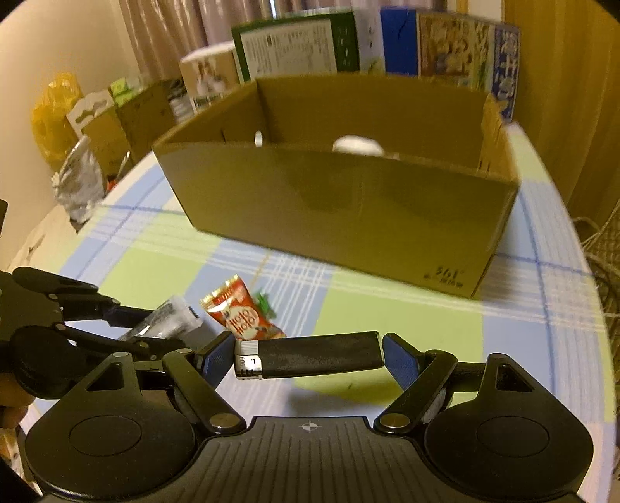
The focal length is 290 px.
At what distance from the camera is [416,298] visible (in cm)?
25.1

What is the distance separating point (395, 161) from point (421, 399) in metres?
0.146

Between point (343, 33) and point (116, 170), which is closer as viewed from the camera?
point (343, 33)

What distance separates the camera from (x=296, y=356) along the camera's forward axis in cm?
13.5

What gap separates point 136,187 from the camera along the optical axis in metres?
0.475

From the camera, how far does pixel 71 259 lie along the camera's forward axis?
0.373 meters

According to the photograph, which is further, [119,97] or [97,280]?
[119,97]

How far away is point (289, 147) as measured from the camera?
0.642ft

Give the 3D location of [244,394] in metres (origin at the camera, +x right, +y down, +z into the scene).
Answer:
(-0.052, 0.103, 0.215)

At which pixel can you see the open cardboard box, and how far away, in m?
(348, 201), 0.214 m

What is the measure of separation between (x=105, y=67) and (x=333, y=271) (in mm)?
2090

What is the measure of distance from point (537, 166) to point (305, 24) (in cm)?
43.7

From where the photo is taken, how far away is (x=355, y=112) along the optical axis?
13.96 inches

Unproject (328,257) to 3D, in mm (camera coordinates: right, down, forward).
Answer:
(19, -10, 281)

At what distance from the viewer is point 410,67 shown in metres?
0.347

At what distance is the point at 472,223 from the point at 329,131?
293 millimetres

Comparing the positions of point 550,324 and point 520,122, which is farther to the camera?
point 520,122

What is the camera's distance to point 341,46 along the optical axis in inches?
13.10
